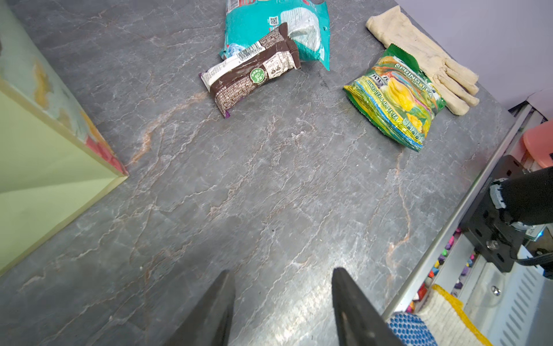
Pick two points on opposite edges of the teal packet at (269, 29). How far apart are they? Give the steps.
Physical span ≈ 14.6 cm
Edge pixels: (225, 24), (329, 36)
Apparent span = √((329 − 225)² + (36 − 24)²) = 105 px
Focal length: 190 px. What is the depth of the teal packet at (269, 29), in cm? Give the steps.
Distance from the camera = focal length × physical span / apparent span = 190 × 14.6 / 105 = 26.4 cm
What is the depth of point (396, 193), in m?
0.25
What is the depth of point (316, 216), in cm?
21.4
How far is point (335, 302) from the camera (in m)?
0.09
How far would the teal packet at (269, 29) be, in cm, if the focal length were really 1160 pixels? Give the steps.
Distance from the camera = focal length × physical span / apparent span = 1160 × 14.6 / 105 = 161.3 cm
